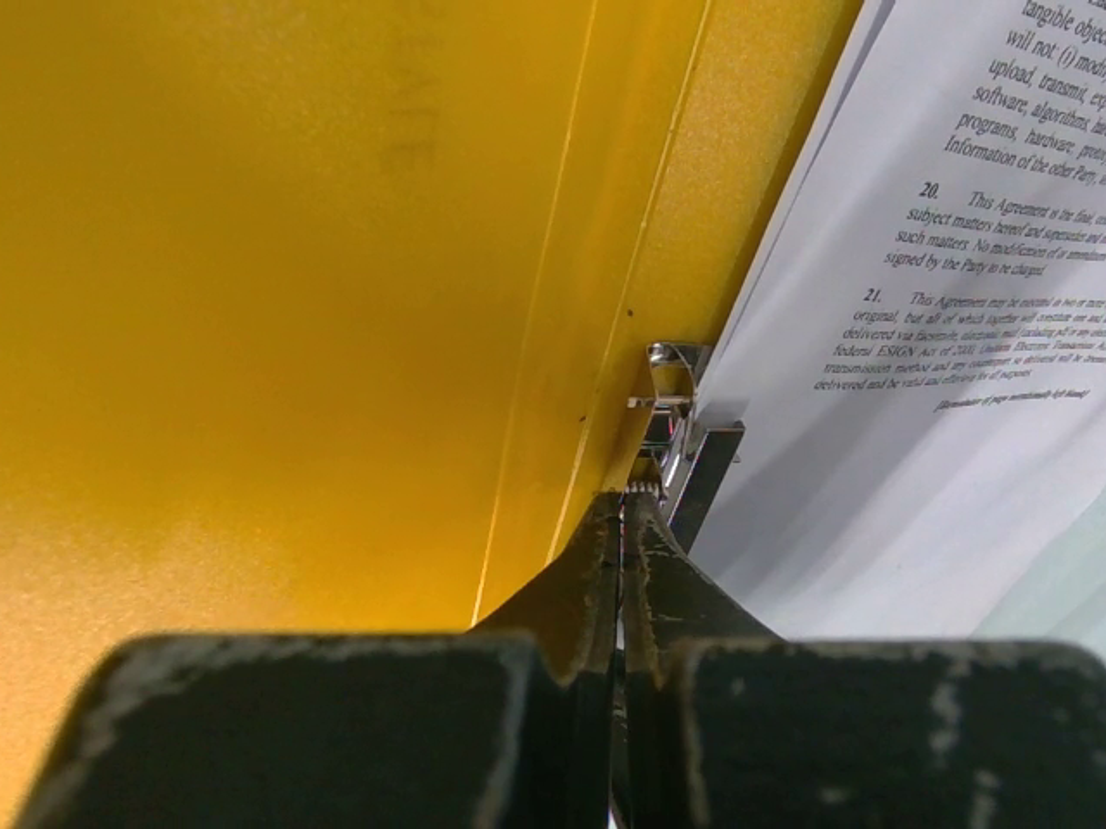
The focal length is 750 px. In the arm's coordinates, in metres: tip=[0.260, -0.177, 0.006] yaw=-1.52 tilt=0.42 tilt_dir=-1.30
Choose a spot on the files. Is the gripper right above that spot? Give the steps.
Files: at (1017, 259)
Spot straight below the gripper: (619, 508)
Offset right in the image ≈ 0.088 m
Offset up in the image ≈ 0.036 m
Image right, in the arm's axes = (cos(yaw), sin(yaw)) = (cos(-1.52), sin(-1.52)) = (0.051, -0.999)
Image up, in the arm's axes = (-sin(yaw), cos(yaw)) = (0.999, 0.051)
Move = offset right × image right + offset up × image up = 0.088 × (0.051, -0.999) + 0.036 × (0.999, 0.051) = (0.040, -0.086) m
Goal = tip + move = (0.260, -0.177) + (0.040, -0.086) = (0.300, -0.263) m
Distance to move = √(0.040² + (-0.086)²) = 0.095 m
Lined up (within 0.02 m)? 0.095 ≥ 0.02, so no
